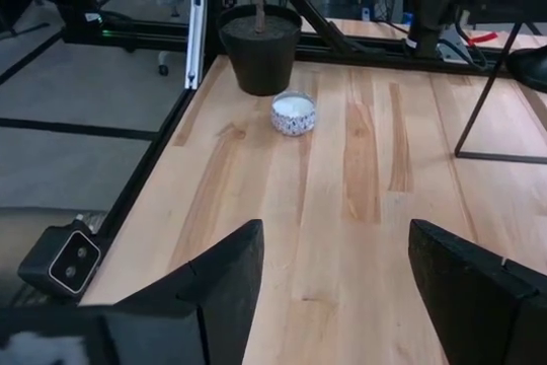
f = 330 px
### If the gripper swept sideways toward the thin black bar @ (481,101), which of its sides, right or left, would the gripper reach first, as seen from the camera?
Left

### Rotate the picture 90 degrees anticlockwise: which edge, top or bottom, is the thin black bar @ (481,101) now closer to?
Top

